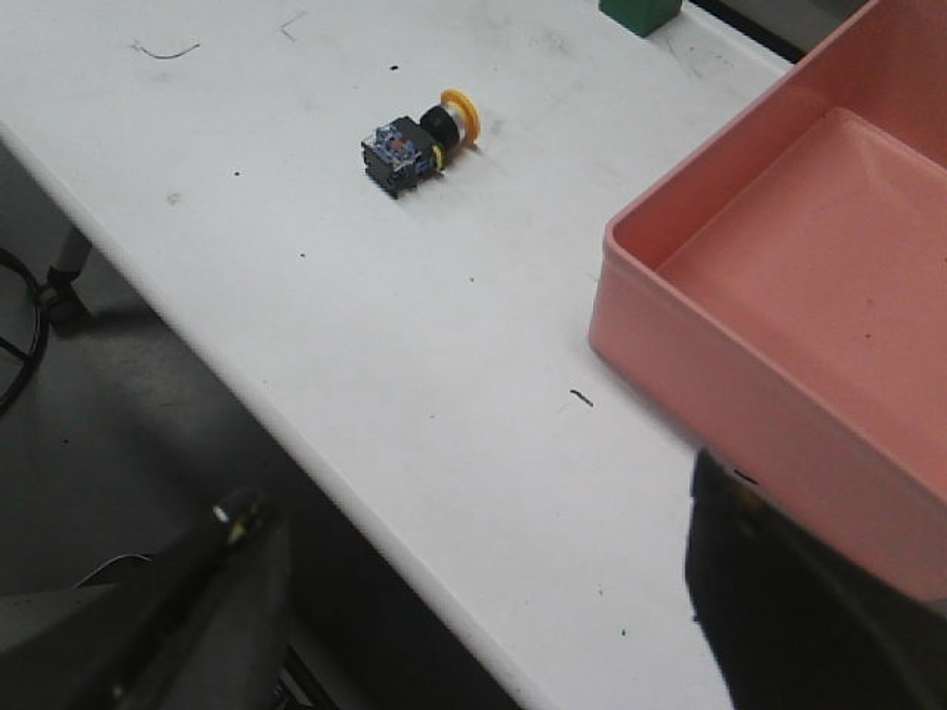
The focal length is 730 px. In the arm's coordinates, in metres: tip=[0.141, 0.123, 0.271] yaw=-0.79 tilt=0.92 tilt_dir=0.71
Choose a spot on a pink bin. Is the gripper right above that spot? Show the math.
Pink bin: at (771, 299)
Going straight down, the gripper lands at: (444, 708)
Gap right in the image ~ 0.201 m
Gap up in the image ~ 0.223 m
Image right, in the arm's axes = (cos(yaw), sin(yaw)) = (cos(-0.79), sin(-0.79)) = (0.704, -0.710)
Image up, in the arm's axes = (-sin(yaw), cos(yaw)) = (0.710, 0.704)
Move = gap right * image right + gap up * image up = 0.201 * (0.704, -0.710) + 0.223 * (0.710, 0.704) = (0.300, 0.014) m
New position = tip + move = (0.141, 0.123) + (0.300, 0.014) = (0.441, 0.137) m
Distance to move = sqrt(0.300**2 + 0.014**2) = 0.300 m
Lined up (within 0.02 m)? 0.300 >= 0.02, so no
